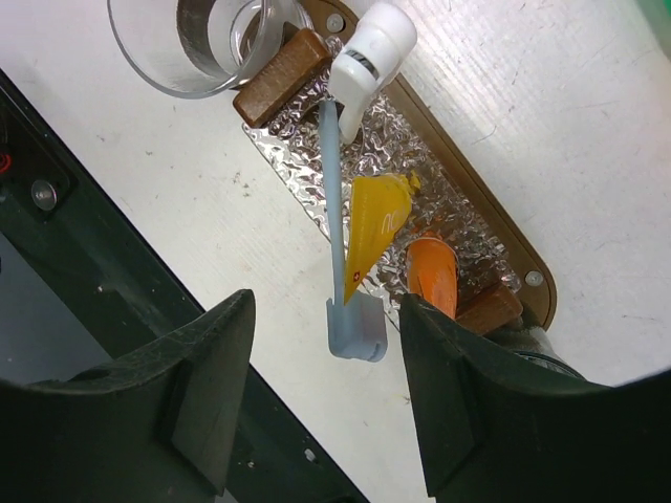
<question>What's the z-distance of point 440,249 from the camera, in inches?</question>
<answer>Approximately 8.7 inches.</answer>
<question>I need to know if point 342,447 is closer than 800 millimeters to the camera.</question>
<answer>yes</answer>
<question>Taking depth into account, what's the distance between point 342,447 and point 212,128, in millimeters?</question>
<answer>Around 323 millimeters.</answer>
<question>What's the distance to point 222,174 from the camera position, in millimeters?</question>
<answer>358 millimeters from the camera.</answer>
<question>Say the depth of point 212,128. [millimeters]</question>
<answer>I'd estimate 349 millimeters.</answer>
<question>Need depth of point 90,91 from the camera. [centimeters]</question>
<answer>Looks like 37.1 centimeters.</answer>
